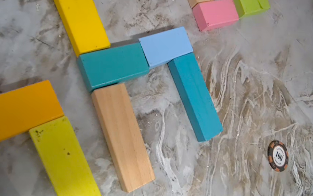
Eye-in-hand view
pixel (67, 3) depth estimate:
22 centimetres
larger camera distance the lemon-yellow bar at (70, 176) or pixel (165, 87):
Pixel (165, 87)
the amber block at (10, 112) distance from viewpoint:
19 centimetres
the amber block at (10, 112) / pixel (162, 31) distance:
17 centimetres
